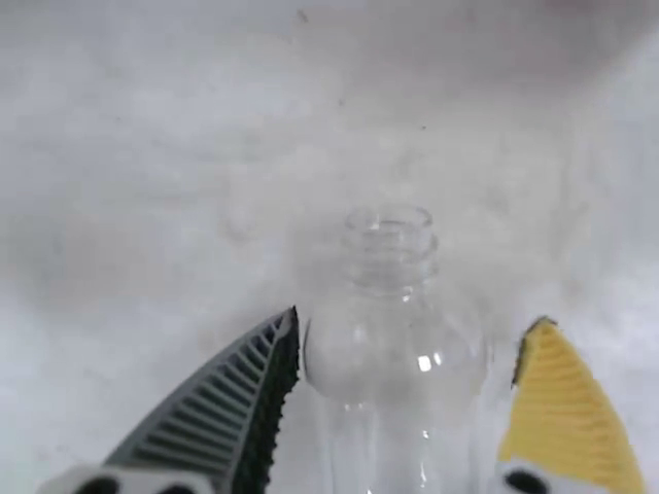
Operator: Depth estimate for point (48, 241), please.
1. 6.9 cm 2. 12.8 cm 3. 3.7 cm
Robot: 2
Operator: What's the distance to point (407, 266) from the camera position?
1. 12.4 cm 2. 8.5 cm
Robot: 1
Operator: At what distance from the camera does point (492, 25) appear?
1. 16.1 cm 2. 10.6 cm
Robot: 2
